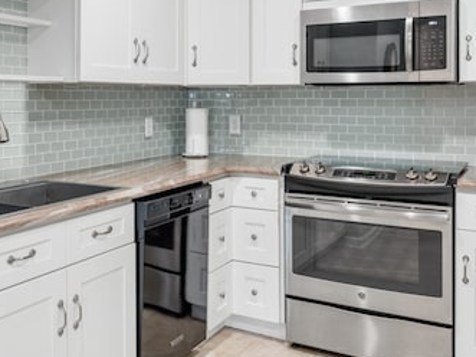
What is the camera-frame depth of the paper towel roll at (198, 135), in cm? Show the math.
Opposite edges: (196, 107), (196, 157)
Physical span parallel to the image plane ≈ 31.8 cm
Apparent span = 157 - 107 = 50 px
Focal length ≈ 590 px
Distance from the camera = focal length × physical span / apparent span = 590 × 31.8 / 50 = 375.2 cm
